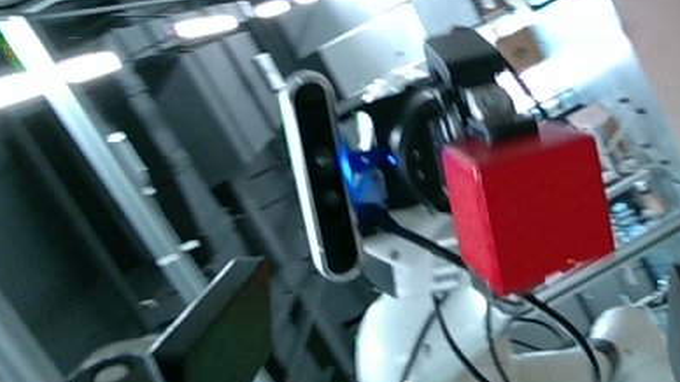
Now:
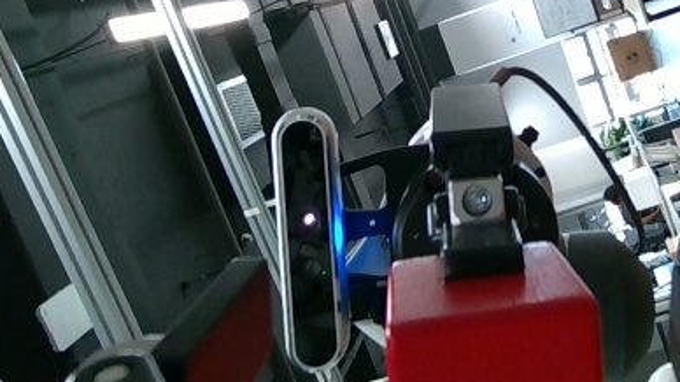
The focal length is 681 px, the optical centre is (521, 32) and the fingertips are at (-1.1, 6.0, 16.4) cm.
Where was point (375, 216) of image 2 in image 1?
[368, 155]
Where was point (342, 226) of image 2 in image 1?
[348, 164]
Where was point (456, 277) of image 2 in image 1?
[497, 140]
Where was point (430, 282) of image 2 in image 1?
[475, 150]
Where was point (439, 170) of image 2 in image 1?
[450, 87]
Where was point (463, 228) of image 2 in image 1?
[486, 116]
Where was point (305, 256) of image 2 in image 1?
[325, 187]
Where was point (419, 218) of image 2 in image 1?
[418, 140]
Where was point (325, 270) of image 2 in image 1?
[341, 197]
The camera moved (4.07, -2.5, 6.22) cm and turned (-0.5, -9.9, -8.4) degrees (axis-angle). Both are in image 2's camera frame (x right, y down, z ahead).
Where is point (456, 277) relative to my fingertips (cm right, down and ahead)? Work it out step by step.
In image 1: (497, 140)
Lens distortion: small
With the camera's turn undone = (497, 140) rotated by (0.5, 9.9, 8.4) degrees = (600, 139)
Disparity in x = 600 - 456 = 144 px
Pixels from centre = 600 - 521 = 79 px
Depth = (focal length · move right - pixels from centre · move ahead) / disparity = (681 · 4.07 - 79 · 6.22) / 144 = (2771.67 - 491.38) / 144 = 2280.29 / 144 = 15.8 cm
Right of the camera = (x - centre x) · depth / focal length = (456 - 521) · 15.8 / 681 = -1.5 cm
Down from the camera = (y - centre y) · depth / focal length = (277 - 32) · 15.8 / 681 = 5.7 cm
From the fingertips = (right, down, depth) - fingertips = (-1.5, 5.7, 15.8) - (-1.1, 6.0, 16.4) = (-0.4, -0.3, -0.6) cm
Between the fingers? yes
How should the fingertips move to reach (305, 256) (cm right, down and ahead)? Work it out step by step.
In image 1: (325, 187)
Lens distortion: small
With the camera's turn undone = (325, 187) rotated by (0.5, 9.9, 8.4) degrees = (428, 155)
Disparity in x = 428 - 305 = 123 px
Pixels from centre = 428 - 521 = -93 px
Depth = (focal length · move right - pixels from centre · move ahead) / disparity = (681 · 4.07 - (-93) · 6.22) / 123 = (2771.67 - (-578.46)) / 123 = 3350.13 / 123 = 27.2 cm
Right of the camera = (x - centre x) · depth / focal length = (305 - 521) · 27.2 / 681 = -8.6 cm
Down from the camera = (y - centre y) · depth / focal length = (256 - 32) · 27.2 / 681 = 8.9 cm
From the fingertips = (right, down, depth) - fingertips = (-8.6, 8.9, 27.2) - (-1.1, 6.0, 16.4) = (-7.5, 2.9, 10.8) cm
Between the fingers? no
